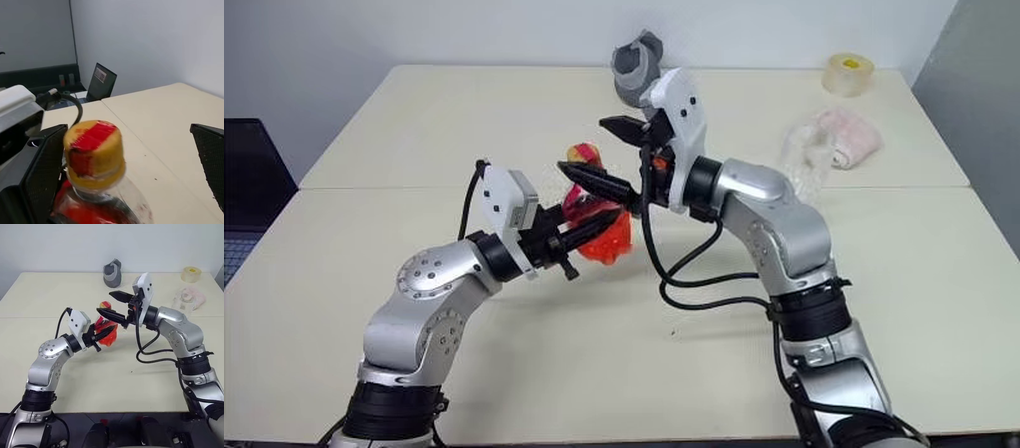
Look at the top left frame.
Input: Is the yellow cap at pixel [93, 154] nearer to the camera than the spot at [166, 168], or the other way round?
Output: yellow cap at pixel [93, 154]
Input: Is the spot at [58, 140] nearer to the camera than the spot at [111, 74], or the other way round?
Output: spot at [58, 140]
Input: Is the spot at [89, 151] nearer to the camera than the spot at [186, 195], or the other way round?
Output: spot at [89, 151]
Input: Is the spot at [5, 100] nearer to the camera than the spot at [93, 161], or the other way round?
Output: spot at [93, 161]
